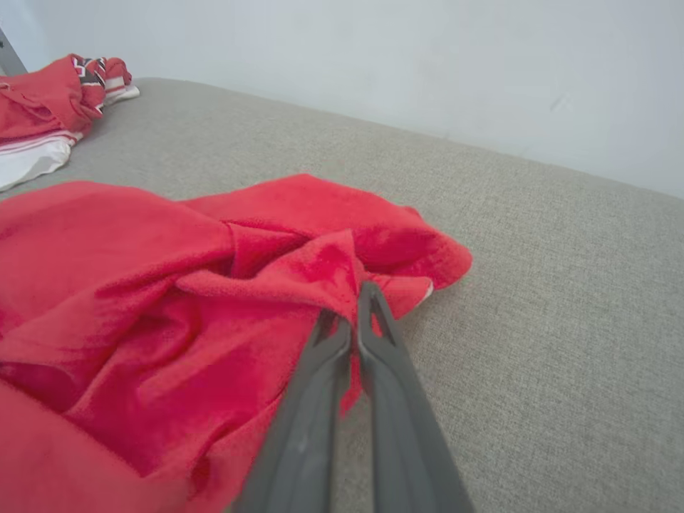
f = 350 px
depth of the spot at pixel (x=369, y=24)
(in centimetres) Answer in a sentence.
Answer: The spot at pixel (x=369, y=24) is at a depth of 45.7 centimetres.
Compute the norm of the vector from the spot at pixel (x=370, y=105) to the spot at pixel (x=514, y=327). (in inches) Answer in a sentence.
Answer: The vector from the spot at pixel (x=370, y=105) to the spot at pixel (x=514, y=327) has a length of 17.2 inches.
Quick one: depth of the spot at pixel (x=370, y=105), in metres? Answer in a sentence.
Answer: The spot at pixel (x=370, y=105) has a depth from the camera of 0.520 metres.
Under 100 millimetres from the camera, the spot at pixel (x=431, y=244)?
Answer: No
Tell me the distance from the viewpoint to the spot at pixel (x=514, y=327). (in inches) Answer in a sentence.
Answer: The spot at pixel (x=514, y=327) is at a depth of 6.6 inches.
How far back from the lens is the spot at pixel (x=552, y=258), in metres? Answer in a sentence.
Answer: In camera coordinates, the spot at pixel (x=552, y=258) has a depth of 0.201 metres.
